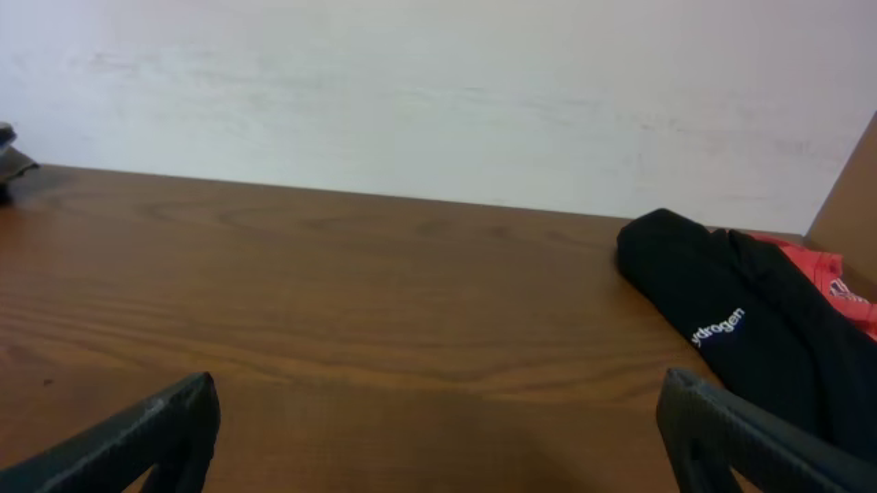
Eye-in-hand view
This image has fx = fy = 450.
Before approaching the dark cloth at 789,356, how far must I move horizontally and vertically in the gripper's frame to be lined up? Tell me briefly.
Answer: Go 29.3 centimetres to the right and 16.5 centimetres down.
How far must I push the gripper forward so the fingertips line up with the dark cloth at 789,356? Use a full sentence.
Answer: Projected onto the approach axis, the distance from the fingertips to the dark cloth at 789,356 comes to 22.4 centimetres.
